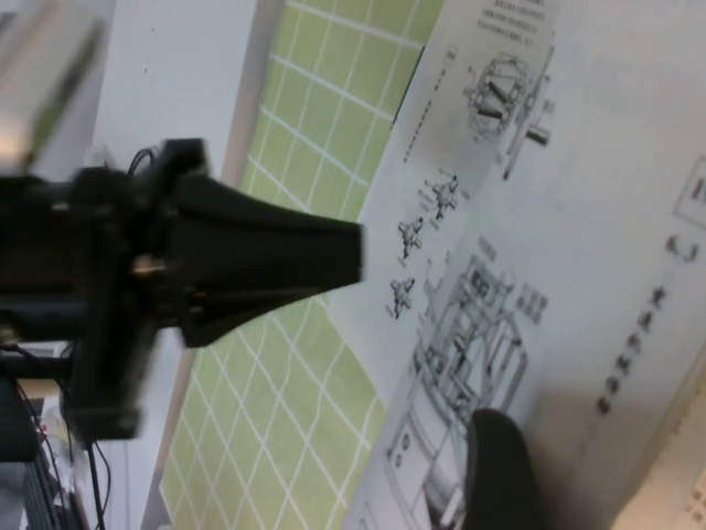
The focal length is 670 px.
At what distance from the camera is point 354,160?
40.5 centimetres

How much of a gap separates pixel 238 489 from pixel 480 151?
323 millimetres

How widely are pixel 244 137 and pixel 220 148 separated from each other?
5.4 cm

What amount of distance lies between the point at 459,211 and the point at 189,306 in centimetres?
12.3

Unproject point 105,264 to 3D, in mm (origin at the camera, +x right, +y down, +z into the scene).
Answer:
(-84, -5, 231)

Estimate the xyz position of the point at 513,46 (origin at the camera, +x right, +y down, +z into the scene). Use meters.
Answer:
(0.066, -0.094, 0.272)

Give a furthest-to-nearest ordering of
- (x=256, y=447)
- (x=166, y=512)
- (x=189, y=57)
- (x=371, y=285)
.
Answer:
(x=189, y=57)
(x=166, y=512)
(x=256, y=447)
(x=371, y=285)

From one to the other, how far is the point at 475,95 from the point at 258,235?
0.392ft

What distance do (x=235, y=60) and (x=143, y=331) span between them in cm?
42.1

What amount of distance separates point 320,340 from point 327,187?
9.9 centimetres

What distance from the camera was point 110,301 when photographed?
0.231m

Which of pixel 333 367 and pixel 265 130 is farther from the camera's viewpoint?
pixel 265 130

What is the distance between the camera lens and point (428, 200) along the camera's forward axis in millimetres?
307

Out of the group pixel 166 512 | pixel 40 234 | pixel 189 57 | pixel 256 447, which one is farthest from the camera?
pixel 189 57

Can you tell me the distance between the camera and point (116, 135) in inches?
37.28

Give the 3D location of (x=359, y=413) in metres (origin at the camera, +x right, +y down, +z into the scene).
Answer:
(0.005, 0.074, 0.369)

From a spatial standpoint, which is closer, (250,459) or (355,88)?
(355,88)

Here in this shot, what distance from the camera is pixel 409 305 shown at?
31.4cm

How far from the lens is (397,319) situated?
12.51 inches

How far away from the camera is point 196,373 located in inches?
23.21

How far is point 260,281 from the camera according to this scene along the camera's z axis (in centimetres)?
23.9

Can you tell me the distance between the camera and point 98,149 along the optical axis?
3.364 ft
